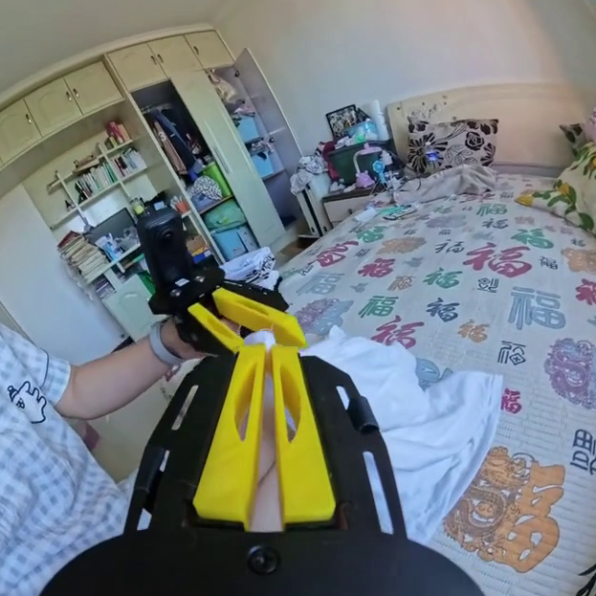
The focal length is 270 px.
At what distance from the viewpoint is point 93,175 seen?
7.256 feet

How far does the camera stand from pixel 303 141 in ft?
8.887

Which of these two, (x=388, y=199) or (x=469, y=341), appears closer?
(x=469, y=341)

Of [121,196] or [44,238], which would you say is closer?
[44,238]

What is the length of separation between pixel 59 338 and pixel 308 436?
3.294m

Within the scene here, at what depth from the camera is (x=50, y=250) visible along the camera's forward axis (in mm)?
2040

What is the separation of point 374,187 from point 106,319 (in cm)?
291.8

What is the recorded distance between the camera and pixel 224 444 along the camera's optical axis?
0.066 meters

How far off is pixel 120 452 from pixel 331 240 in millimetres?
1932

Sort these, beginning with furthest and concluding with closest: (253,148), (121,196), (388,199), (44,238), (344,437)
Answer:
1. (253,148)
2. (121,196)
3. (44,238)
4. (388,199)
5. (344,437)

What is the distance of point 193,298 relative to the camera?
234 mm

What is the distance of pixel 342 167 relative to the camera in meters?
2.241

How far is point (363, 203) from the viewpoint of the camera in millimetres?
2023

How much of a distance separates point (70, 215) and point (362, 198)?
9.293 ft

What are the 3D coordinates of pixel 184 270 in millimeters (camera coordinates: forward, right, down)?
(267, -118, -32)

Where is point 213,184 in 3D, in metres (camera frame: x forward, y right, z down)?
(2.656, -0.845, -1.222)

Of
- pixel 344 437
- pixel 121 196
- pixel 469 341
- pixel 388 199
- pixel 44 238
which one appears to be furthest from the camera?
pixel 121 196

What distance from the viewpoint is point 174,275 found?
0.262m

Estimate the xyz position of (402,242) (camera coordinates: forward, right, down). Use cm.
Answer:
(106.9, 42.5, -23.6)

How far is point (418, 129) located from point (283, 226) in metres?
1.906

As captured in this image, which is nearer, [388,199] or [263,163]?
[388,199]

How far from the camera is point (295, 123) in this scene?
2636 mm

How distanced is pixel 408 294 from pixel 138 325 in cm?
253.3
